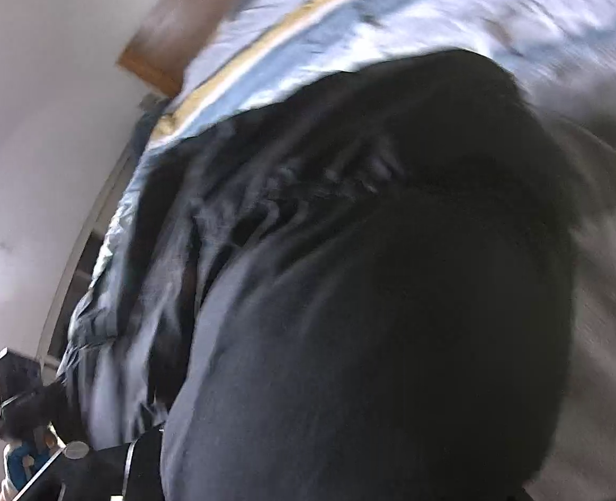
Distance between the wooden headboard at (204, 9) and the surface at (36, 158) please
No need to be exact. 1156 mm
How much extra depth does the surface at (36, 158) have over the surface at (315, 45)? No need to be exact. 721 mm
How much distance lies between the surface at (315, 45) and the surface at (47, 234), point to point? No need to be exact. 1572 mm
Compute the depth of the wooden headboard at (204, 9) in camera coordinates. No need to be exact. 1150 mm
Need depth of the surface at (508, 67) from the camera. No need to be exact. 212 mm
